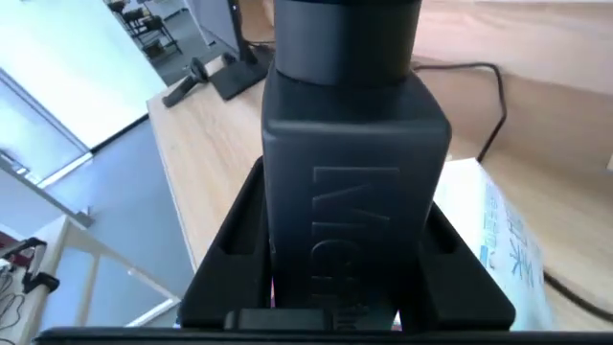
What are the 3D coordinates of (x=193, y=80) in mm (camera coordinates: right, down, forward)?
(-320, -265, 883)

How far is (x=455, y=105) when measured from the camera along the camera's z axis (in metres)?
0.504

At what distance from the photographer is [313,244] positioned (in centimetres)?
7.4

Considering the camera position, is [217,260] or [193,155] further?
[193,155]

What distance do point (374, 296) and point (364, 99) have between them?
0.054m

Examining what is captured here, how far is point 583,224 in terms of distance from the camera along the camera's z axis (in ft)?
1.022

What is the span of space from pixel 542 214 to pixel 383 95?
36.1 centimetres

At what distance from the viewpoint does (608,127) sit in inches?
14.90

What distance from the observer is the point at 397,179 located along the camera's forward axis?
6.3 cm

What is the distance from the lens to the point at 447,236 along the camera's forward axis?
8.8cm

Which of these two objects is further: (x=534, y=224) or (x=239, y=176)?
(x=239, y=176)

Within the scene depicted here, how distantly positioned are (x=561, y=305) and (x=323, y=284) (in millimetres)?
297

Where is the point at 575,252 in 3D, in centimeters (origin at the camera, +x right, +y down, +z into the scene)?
(25.7, 7.6, 29.6)

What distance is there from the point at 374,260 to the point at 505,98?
0.489m

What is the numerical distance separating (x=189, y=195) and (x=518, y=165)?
19.24 inches

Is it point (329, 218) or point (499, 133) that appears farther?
point (499, 133)

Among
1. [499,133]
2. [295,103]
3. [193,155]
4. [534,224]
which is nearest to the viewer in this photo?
[295,103]

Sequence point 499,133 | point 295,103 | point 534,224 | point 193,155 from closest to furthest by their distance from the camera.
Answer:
point 295,103 → point 534,224 → point 499,133 → point 193,155

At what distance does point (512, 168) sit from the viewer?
0.386m

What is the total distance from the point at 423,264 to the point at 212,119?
70.0cm

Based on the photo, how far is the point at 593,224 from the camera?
30.9cm

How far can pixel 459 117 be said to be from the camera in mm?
481

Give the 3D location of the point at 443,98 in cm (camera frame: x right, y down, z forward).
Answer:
(23.1, -12.6, 52.3)
